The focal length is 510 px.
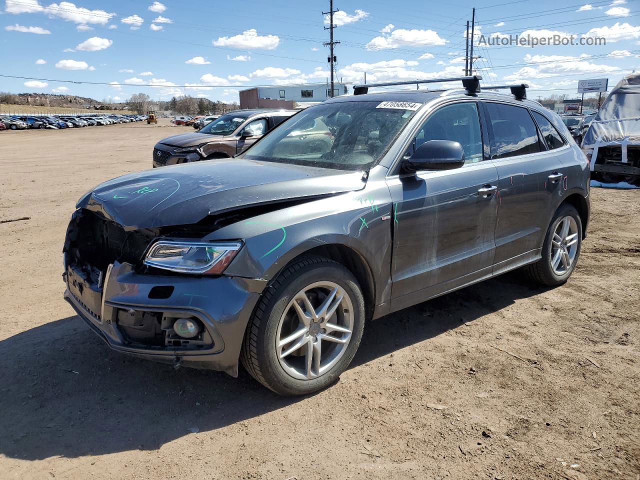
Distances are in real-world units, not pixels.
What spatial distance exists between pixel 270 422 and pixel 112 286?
116cm

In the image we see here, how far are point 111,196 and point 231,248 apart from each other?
3.33ft

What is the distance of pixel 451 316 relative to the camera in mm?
4395

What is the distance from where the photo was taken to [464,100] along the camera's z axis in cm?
402

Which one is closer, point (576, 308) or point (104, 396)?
point (104, 396)

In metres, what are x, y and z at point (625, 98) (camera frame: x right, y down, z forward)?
(7.74, -3.59, 12.92)

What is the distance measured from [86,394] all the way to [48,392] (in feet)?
0.79

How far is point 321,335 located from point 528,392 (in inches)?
53.5

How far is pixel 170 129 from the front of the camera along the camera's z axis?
57.8 meters

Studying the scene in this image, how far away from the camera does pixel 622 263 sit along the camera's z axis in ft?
19.2

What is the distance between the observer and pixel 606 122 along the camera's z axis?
12.5 metres

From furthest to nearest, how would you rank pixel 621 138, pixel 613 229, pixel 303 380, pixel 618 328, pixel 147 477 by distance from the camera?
pixel 621 138 > pixel 613 229 > pixel 618 328 > pixel 303 380 > pixel 147 477

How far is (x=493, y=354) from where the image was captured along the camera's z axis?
12.2ft

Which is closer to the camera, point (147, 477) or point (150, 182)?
point (147, 477)

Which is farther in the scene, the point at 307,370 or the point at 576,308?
the point at 576,308

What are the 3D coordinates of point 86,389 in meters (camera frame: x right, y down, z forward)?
(-1.46, 0.93, 3.17)

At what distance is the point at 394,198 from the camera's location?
3346 millimetres

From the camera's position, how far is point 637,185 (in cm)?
1191

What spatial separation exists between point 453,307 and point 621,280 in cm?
205

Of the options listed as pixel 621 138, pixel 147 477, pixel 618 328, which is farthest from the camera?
pixel 621 138

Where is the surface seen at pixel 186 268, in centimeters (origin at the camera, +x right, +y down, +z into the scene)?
(-70, 15, 267)

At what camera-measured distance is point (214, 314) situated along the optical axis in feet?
8.61

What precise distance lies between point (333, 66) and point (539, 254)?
2003 inches
